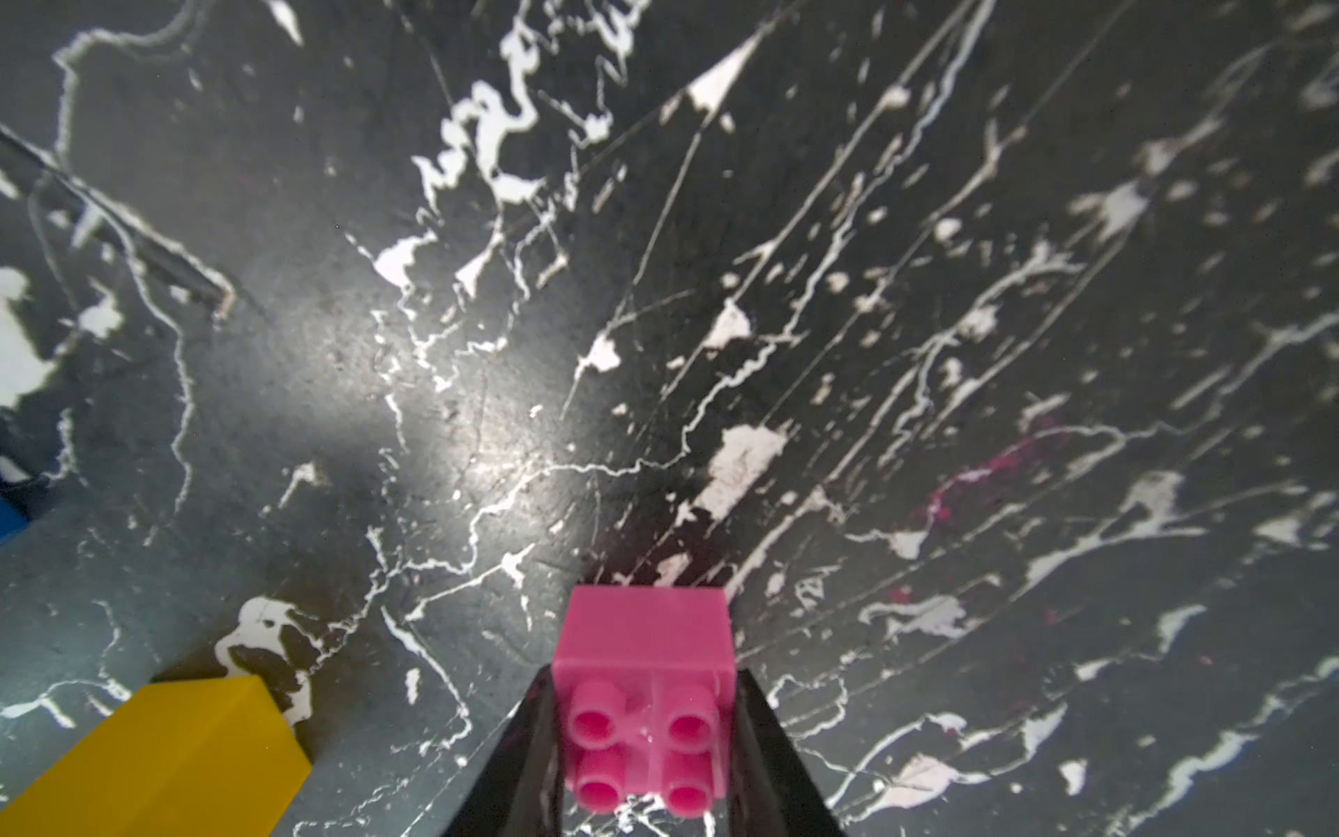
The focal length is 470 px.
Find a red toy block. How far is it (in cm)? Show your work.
Pixel: (644, 660)
Edges: (557, 699), (733, 703)
Size in the image = sqrt((733 - 557)^2 + (703 - 699)^2) = 176 px
Physical size: about 3.1 cm
Depth = focal length * physical size / size in the image = 470 * 3.1 / 176 = 8.3 cm
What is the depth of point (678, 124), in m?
0.069
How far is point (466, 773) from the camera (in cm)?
12.2
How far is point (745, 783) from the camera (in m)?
0.075
